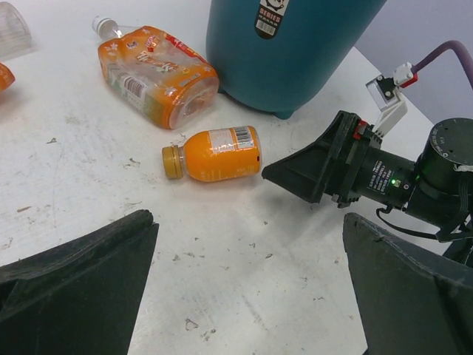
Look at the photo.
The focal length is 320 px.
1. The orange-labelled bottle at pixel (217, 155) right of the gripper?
No
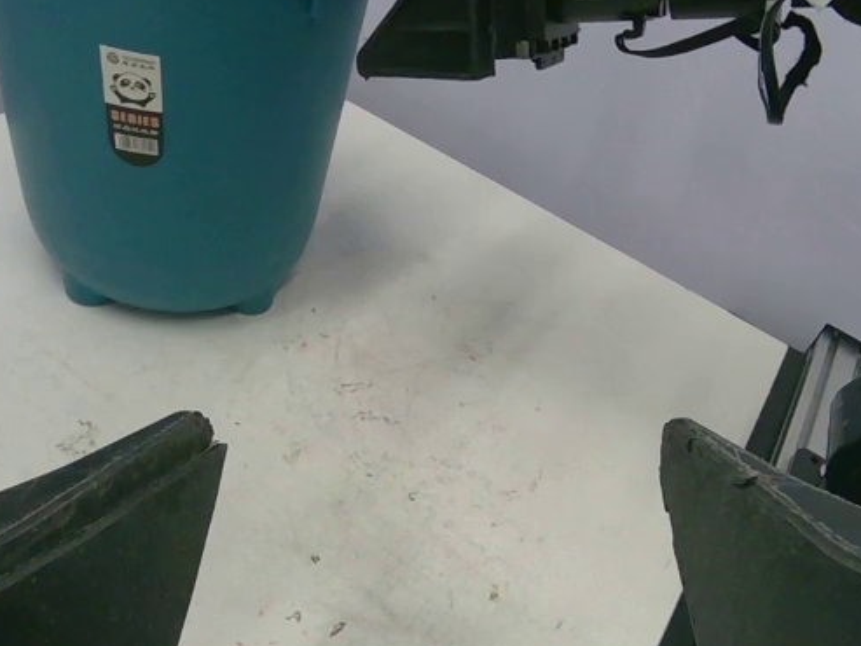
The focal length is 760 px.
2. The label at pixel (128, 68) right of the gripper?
No
